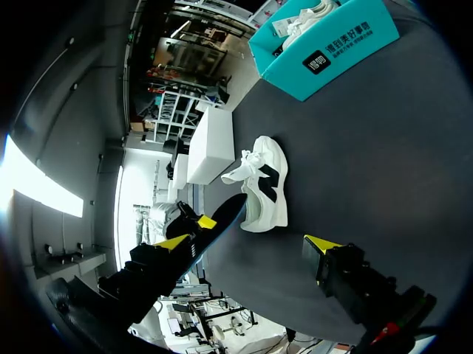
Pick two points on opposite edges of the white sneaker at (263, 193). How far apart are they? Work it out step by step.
True size ~ 22.8 cm
Endpoints: (246, 151), (276, 225)
Apparent size = sqrt((276 - 246)**2 + (225 - 151)**2) = 80 px
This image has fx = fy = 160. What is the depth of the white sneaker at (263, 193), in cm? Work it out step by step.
Depth = focal length * true size / apparent size = 160 * 22.8 / 80 = 45.6 cm
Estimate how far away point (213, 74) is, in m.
4.458
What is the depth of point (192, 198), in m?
1.404
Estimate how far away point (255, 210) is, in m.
0.425
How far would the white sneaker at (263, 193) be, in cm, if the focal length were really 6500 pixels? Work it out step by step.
Depth = focal length * true size / apparent size = 6500 * 22.8 / 80 = 1852.5 cm
